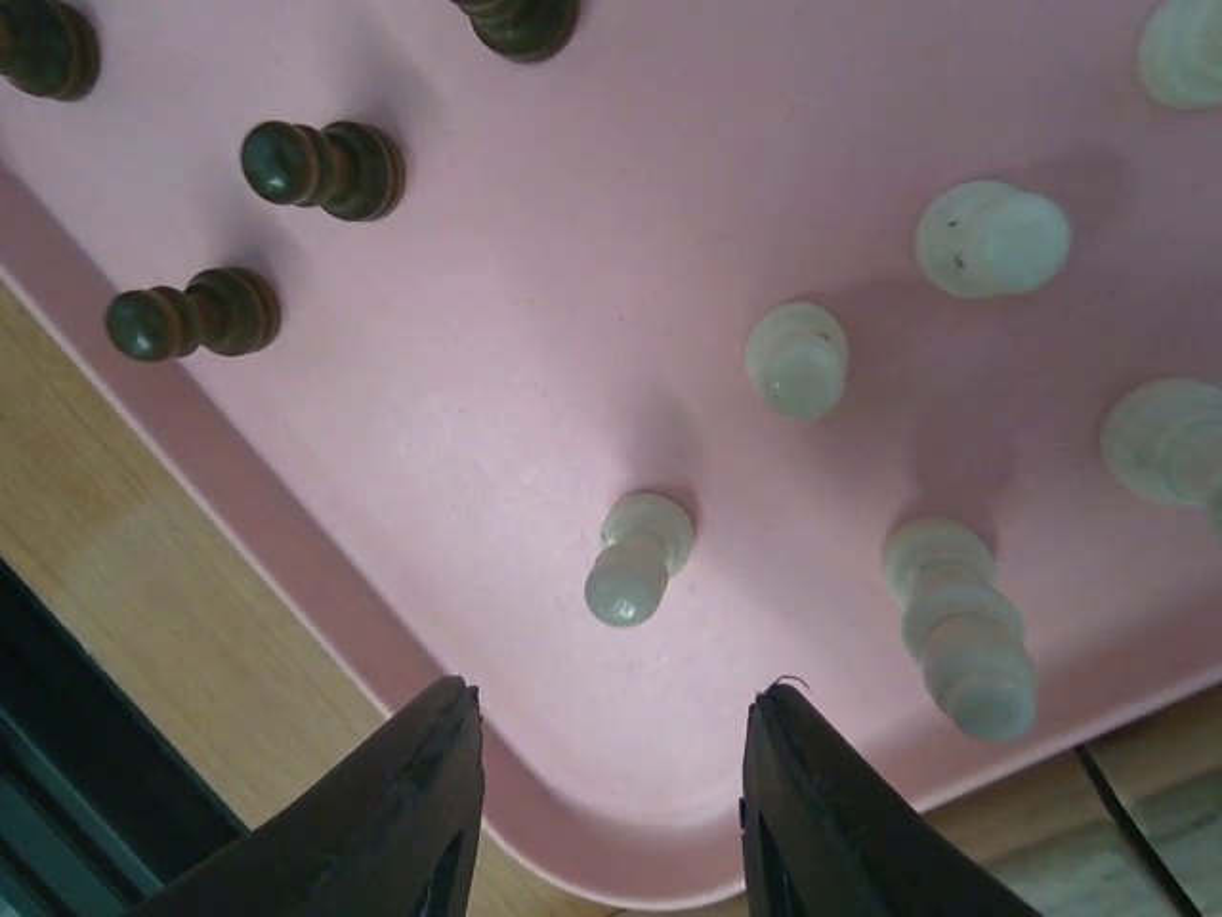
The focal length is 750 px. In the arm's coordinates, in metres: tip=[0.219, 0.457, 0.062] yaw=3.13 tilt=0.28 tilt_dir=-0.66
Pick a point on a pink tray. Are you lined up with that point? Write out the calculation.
Pink tray: at (575, 287)
Going straight down, the gripper lands at: (676, 580)
Offset right in the picture ~ -0.019 m
Offset up in the picture ~ 0.052 m
Picture right, in the arm's axes = (cos(yaw), sin(yaw)) = (cos(3.13), sin(3.13)) = (-1.000, 0.012)
Picture up, in the arm's axes = (-sin(yaw), cos(yaw)) = (-0.012, -1.000)
Move = offset right * picture right + offset up * picture up = -0.019 * (-1.000, 0.012) + 0.052 * (-0.012, -1.000) = (0.018, -0.052) m
Goal = tip + move = (0.219, 0.457) + (0.018, -0.052) = (0.237, 0.405) m
Distance to move = sqrt(0.018**2 + (-0.052)**2) = 0.055 m
Lined up (within 0.02 m)? 0.055 >= 0.02, so no
